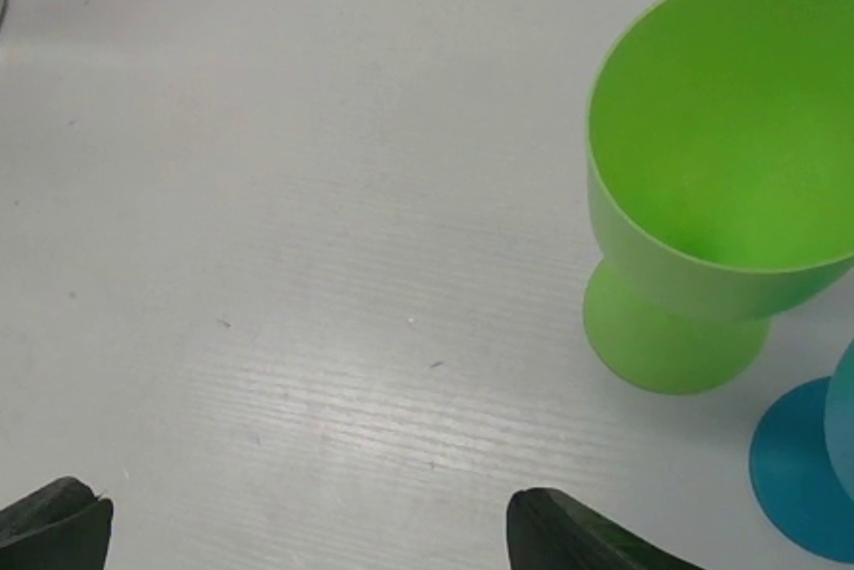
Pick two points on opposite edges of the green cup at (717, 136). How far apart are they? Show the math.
Actual span ≈ 8.2 cm
Opposite edges: (625, 34), (841, 273)
Span in the image = √((841 − 625)² + (273 − 34)²) = 322 px
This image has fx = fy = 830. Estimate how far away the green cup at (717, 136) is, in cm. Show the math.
Distance from the camera = focal length × actual span ÷ span in the image = 830 × 8.2 ÷ 322 = 21.1 cm
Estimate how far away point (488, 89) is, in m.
0.403
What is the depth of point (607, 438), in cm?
35.6
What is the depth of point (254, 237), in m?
0.422
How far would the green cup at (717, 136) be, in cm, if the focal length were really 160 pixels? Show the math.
Distance from the camera = focal length × actual span ÷ span in the image = 160 × 8.2 ÷ 322 = 4.1 cm
